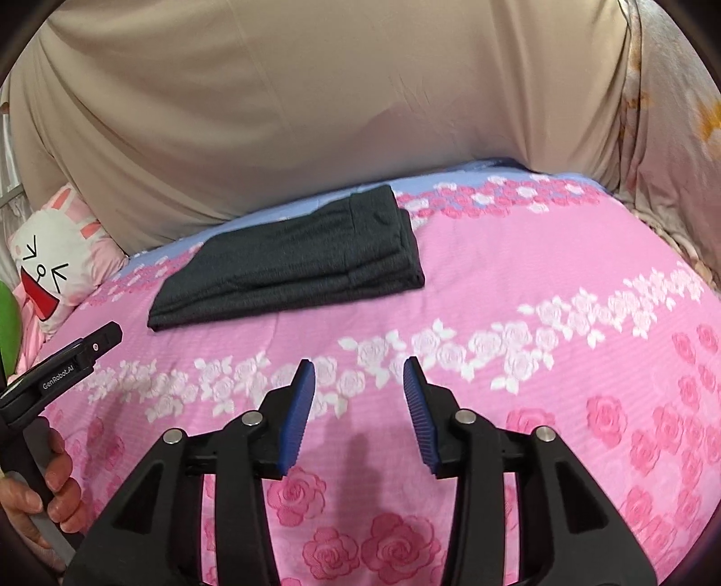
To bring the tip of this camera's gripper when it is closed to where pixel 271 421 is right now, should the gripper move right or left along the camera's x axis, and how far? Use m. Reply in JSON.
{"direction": "left", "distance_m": 0.029}

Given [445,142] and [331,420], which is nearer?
[331,420]

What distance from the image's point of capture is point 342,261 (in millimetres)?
234

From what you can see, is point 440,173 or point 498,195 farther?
point 440,173

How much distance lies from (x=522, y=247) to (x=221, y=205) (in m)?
0.531

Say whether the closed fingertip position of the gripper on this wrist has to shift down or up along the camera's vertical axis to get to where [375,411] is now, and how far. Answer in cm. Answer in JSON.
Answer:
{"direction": "down", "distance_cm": 3.6}

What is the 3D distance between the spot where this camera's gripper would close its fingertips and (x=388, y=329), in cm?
8.3

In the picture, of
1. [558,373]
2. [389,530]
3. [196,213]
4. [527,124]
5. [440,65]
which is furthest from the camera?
[196,213]

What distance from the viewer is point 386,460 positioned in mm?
132

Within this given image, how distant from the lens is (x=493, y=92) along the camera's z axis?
327mm

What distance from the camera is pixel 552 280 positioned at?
21.0 centimetres

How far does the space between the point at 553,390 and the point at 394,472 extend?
110mm

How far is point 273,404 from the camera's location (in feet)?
0.284

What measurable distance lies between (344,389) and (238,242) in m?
0.266

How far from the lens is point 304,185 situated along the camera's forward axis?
46.6 centimetres

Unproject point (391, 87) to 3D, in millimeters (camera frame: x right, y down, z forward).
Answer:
(47, -302, 324)

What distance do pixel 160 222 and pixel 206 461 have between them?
0.650 metres

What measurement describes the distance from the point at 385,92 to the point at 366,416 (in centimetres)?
41.0

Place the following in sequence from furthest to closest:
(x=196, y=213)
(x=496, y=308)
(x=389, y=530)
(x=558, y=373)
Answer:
(x=196, y=213) > (x=496, y=308) > (x=558, y=373) > (x=389, y=530)

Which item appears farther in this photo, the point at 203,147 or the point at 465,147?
the point at 465,147

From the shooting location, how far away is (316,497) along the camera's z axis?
119mm

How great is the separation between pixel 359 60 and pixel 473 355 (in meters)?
0.395

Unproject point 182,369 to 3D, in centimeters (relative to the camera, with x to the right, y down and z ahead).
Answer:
(-16.6, 7.2, 21.5)

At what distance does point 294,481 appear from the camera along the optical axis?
0.128 meters

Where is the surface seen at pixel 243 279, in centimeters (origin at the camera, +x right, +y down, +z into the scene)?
(-10.9, -1.3, 24.4)

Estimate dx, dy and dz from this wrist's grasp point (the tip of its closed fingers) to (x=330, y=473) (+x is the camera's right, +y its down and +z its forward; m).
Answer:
(-0.017, 0.064, 0.001)

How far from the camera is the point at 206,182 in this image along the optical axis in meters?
0.437
